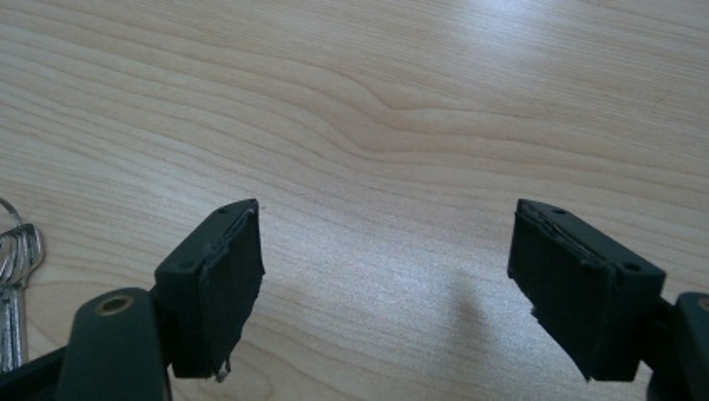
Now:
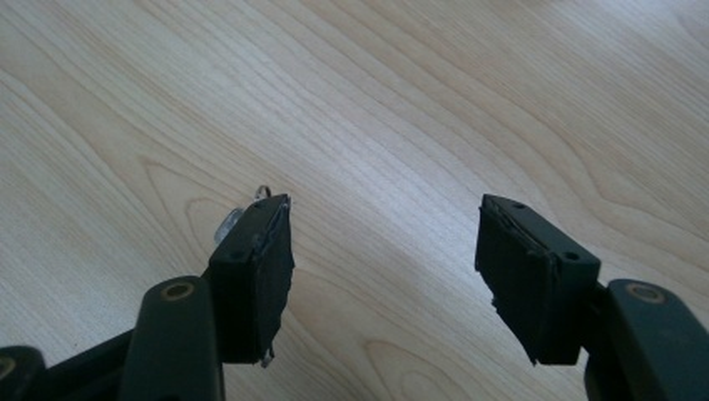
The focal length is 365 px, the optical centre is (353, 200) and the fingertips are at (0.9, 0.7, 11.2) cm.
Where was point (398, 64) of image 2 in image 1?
[161, 60]
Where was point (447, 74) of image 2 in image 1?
[212, 54]
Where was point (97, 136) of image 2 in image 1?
out of view
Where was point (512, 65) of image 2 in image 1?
[279, 32]
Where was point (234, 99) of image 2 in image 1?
out of view
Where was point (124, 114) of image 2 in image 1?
out of view
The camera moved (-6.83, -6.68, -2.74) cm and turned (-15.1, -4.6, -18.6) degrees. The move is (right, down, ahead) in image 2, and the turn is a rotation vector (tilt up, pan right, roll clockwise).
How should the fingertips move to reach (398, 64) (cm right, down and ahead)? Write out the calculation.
Match in image 1: (161, 60)
Lens distortion: small
Without the rotation = (161, 60) rotated by (15.1, 4.6, 18.6) degrees = (245, -118)
Shift in y = -118 - 64 = -182 px
Pixels from centre = -118 - 200 = -318 px
Depth = (focal length · move down - pixels from centre · move ahead) / shift = (365 · (-6.68) - (-318) · (-2.74)) / (-182) = (-2438.2 - 871.32) / (-182) = -3309.52 / (-182) = 18.2 cm
Right of the camera = (x - centre x) · depth / focal length = (398 - 353) · 18.2 / 365 = 2.2 cm
Down from the camera = (y - centre y) · depth / focal length = (64 - 200) · 18.2 / 365 = -6.8 cm
Offset = (right, down, depth) - fingertips = (2.2, -6.8, 18.2) - (0.9, 0.7, 11.2) = (1.3, -7.5, 7.0) cm
Would the fingertips close on that exact spot? no
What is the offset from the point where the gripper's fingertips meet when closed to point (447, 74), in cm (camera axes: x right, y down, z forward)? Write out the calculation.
Match in image 1: (212, 54)
Lens distortion: small
Without the rotation = (212, 54) rotated by (15.1, 4.6, 18.6) degrees = (301, -108)
Shift in y = -108 - 74 = -182 px
Pixels from centre = -108 - 200 = -308 px
Depth = (focal length · move down - pixels from centre · move ahead) / shift = (365 · (-6.68) - (-308) · (-2.74)) / (-182) = (-2438.2 - 843.92) / (-182) = -3282.12 / (-182) = 18.0 cm
Right of the camera = (x - centre x) · depth / focal length = (447 - 353) · 18.0 / 365 = 4.6 cm
Down from the camera = (y - centre y) · depth / focal length = (74 - 200) · 18.0 / 365 = -6.2 cm
Offset = (right, down, depth) - fingertips = (4.6, -6.2, 18.0) - (0.9, 0.7, 11.2) = (3.7, -6.9, 6.8) cm
Would the fingertips close on that exact spot? no
